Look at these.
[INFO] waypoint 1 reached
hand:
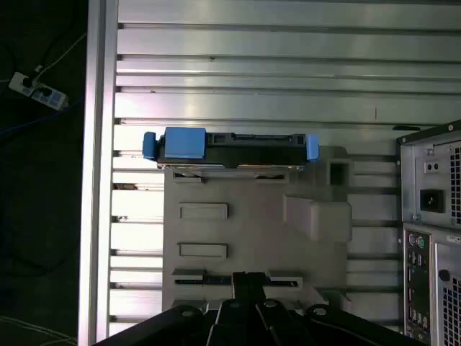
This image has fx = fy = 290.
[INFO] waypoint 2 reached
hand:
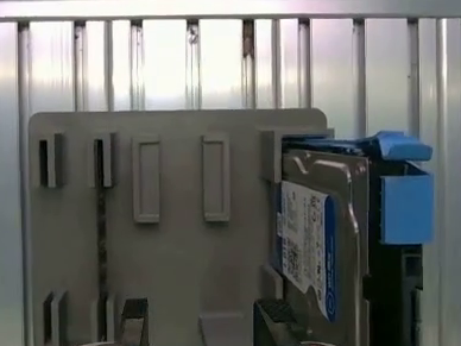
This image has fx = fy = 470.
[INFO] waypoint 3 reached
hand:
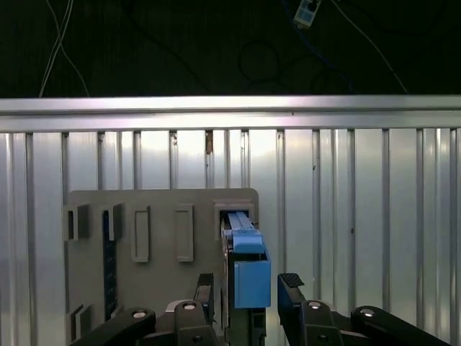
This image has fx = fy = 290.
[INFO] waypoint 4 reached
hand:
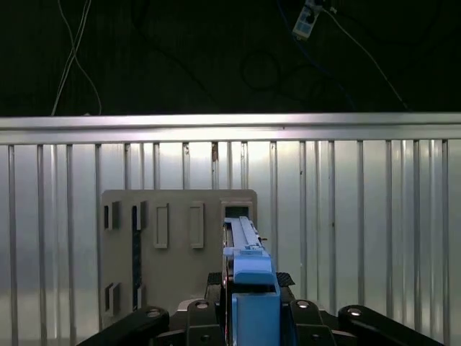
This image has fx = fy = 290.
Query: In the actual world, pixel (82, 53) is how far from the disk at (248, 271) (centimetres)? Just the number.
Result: 140.1
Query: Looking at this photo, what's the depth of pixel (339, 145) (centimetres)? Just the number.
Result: 39.2
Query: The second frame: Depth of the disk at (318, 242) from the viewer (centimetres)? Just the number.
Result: 24.3
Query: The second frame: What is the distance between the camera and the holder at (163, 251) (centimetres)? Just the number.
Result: 32.9
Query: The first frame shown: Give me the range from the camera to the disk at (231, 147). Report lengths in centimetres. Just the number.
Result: 19.3
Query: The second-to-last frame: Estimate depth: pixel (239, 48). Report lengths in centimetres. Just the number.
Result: 115.1
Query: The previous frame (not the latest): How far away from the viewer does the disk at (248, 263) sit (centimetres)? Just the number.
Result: 16.0
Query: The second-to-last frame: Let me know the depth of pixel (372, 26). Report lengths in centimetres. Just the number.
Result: 116.3
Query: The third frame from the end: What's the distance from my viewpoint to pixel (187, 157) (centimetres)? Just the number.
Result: 32.5
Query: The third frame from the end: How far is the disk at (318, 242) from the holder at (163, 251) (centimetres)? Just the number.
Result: 12.6
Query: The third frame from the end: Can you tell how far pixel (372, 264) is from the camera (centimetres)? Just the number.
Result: 19.3
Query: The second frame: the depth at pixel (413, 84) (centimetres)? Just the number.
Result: 35.8
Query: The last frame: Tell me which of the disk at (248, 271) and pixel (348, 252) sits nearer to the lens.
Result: disk at (248, 271)
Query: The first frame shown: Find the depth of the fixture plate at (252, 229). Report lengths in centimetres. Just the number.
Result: 33.6
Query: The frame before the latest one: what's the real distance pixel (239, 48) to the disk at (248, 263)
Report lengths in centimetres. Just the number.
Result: 114.1
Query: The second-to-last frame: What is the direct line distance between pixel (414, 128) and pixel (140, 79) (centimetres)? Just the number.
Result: 105.6
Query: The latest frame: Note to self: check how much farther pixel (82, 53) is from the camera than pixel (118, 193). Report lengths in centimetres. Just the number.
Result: 84.5
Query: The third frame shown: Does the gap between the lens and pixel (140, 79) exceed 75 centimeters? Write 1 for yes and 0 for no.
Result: 1
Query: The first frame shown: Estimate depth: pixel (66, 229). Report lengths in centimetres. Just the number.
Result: 117.3
